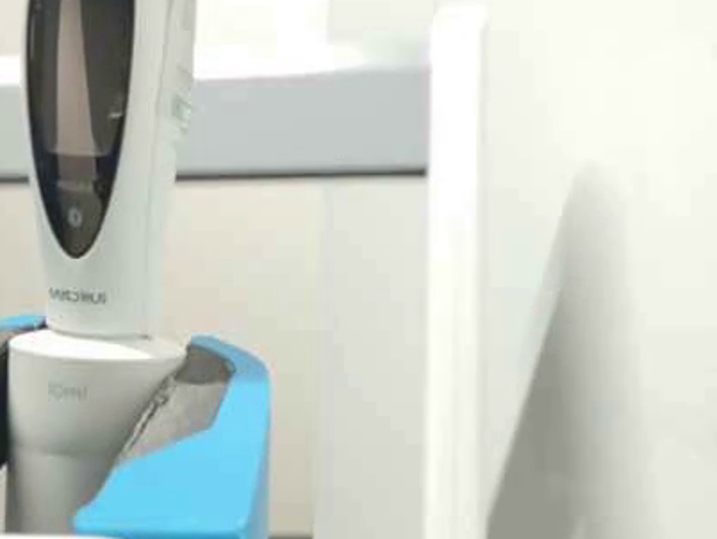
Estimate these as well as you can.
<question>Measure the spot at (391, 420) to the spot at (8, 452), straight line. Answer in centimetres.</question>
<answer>roughly 35.2 cm</answer>
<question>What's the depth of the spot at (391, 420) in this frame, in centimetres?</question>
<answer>roughly 46.1 cm</answer>
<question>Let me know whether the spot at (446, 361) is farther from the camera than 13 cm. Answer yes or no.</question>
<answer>yes</answer>
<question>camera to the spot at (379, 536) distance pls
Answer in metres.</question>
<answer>roughly 0.472 m</answer>
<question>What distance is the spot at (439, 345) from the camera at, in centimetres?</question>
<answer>roughly 27.3 cm</answer>
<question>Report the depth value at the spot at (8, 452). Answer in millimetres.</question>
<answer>roughly 123 mm</answer>
